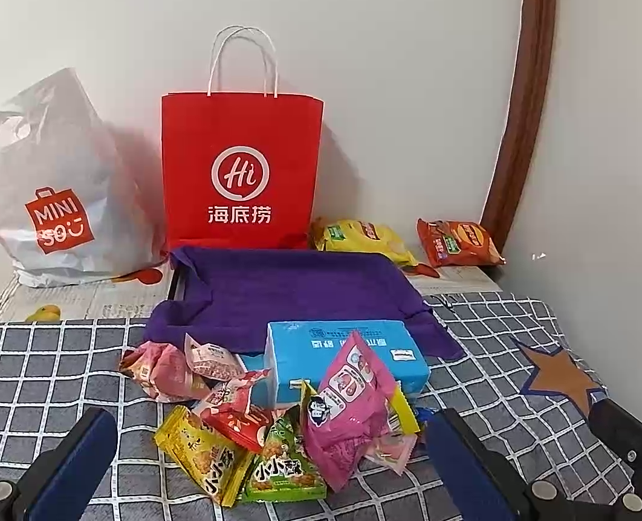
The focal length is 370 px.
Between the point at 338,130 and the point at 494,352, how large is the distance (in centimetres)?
44.9

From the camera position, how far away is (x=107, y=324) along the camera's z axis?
1.307ft

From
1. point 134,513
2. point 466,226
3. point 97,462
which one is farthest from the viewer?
point 466,226

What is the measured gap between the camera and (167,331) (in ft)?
1.22

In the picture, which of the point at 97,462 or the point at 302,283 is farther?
the point at 302,283

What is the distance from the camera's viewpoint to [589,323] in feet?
1.87

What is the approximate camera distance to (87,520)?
0.631ft

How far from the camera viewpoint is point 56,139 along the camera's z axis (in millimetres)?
360

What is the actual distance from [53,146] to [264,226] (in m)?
0.34

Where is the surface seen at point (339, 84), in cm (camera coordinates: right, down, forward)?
(4.0, -30.9, 60.3)

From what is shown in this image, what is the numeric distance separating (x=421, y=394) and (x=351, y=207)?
426 millimetres

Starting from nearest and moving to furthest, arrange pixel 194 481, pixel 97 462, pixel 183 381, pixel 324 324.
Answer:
pixel 97 462 → pixel 194 481 → pixel 183 381 → pixel 324 324

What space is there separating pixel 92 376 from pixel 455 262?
0.66m

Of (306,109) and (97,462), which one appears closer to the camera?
(97,462)

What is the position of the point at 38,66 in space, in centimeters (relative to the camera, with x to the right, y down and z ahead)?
(-44.1, -34.4, 42.0)

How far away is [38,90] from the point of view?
31.2 centimetres

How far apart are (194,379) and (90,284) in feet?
0.94

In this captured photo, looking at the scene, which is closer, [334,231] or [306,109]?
[306,109]

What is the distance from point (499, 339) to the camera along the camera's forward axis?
509 mm

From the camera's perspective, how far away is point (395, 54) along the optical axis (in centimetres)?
59.6

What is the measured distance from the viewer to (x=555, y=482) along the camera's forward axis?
0.916ft

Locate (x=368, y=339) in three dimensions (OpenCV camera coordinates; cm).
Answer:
(4.9, 8.0, 37.2)

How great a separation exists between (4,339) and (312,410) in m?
0.38
